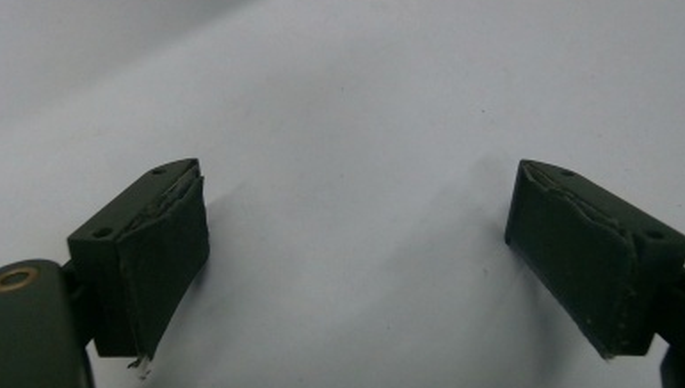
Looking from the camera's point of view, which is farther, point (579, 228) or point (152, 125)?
point (152, 125)

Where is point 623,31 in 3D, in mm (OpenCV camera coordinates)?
(101, -59, 140)

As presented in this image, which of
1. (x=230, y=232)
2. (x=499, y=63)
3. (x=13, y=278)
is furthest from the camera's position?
(x=499, y=63)

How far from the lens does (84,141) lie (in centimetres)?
11.2

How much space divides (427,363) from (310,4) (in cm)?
12.3

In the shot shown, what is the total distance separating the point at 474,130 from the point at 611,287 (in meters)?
0.065

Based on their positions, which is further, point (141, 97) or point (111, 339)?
point (141, 97)

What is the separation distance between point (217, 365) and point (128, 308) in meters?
0.035

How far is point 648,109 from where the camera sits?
125mm

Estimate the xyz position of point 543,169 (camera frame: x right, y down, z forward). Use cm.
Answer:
(4.2, -0.5, 8.2)

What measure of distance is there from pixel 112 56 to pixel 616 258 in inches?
5.82

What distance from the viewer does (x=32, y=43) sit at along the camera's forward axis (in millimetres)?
127

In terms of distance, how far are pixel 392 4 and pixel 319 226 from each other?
3.55 inches

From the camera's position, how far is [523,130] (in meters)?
0.120

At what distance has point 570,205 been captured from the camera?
7.2 centimetres

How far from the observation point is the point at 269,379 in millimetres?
88

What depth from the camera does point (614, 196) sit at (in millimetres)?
72

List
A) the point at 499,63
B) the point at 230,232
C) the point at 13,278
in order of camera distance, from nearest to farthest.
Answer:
1. the point at 13,278
2. the point at 230,232
3. the point at 499,63

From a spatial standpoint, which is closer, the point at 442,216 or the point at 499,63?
the point at 442,216

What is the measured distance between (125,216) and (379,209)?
0.063 metres

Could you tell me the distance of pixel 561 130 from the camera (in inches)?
4.73

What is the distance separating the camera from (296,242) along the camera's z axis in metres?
0.102

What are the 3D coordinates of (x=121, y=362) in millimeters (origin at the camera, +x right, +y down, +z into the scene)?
(-50, 38, 86)
